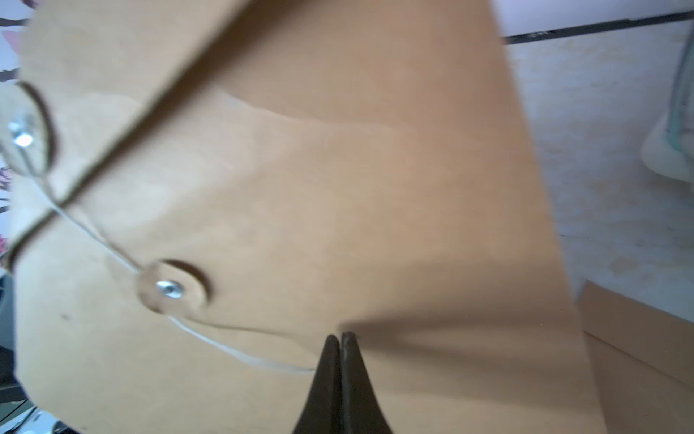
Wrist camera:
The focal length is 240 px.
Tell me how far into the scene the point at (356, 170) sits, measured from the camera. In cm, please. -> 6.7 cm.
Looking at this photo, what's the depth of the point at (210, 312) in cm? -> 10.3 cm.
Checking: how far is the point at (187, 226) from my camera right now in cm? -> 8.0 cm.
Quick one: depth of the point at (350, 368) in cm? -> 7.1 cm.
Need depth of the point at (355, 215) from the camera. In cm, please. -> 7.5 cm.
